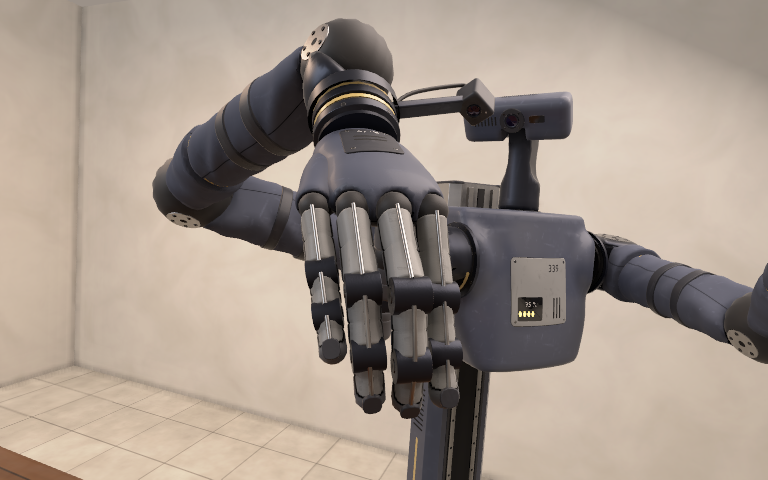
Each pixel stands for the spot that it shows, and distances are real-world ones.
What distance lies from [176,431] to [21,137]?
6.286ft

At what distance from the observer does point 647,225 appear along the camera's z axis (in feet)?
5.60

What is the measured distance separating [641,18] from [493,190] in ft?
4.44

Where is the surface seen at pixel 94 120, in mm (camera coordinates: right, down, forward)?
(-1852, -764, 2747)

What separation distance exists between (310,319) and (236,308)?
47.4 centimetres

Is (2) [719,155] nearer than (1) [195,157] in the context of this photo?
No

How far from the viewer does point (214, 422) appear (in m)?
2.29

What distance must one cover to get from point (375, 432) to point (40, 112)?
8.834 feet

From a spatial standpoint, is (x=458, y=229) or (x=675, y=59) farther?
(x=675, y=59)

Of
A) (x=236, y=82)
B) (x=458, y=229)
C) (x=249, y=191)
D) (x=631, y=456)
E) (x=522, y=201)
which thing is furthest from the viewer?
(x=236, y=82)

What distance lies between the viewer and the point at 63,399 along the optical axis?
95.44 inches

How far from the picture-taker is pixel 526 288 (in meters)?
0.72

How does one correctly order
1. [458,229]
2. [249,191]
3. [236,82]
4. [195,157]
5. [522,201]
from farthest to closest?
[236,82] → [522,201] → [458,229] → [249,191] → [195,157]

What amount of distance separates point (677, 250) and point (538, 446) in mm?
1004

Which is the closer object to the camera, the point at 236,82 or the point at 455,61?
the point at 455,61

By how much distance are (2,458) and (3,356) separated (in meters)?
2.57

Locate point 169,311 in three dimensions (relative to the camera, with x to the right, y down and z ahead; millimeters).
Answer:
(-1294, 431, 2591)

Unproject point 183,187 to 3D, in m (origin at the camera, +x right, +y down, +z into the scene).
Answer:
(-0.223, -0.058, 0.478)

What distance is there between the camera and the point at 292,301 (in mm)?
2289

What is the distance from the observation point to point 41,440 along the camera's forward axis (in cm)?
201.7

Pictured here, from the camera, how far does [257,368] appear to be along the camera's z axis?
238.4 centimetres

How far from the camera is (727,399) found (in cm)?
163.7

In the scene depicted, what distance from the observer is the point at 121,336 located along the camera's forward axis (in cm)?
273.9
